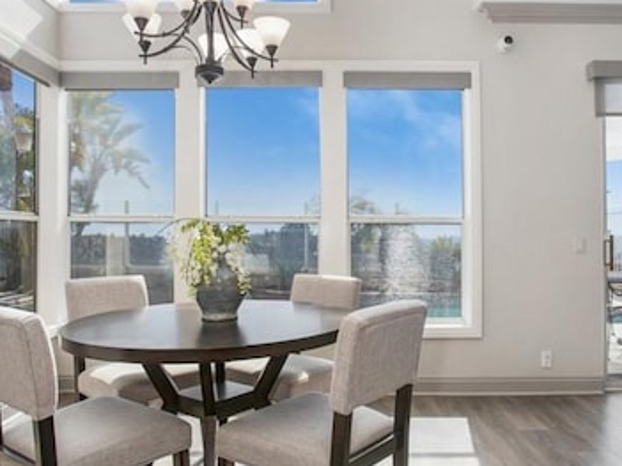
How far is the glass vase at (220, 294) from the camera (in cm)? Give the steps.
Endpoints: (222, 265), (222, 322)
Actual size ≈ 23.3 cm
Apparent size = 322 − 265 = 57 px
Focal length ≈ 520 px
Depth = focal length × actual size / apparent size = 520 × 23.3 / 57 = 212.6 cm
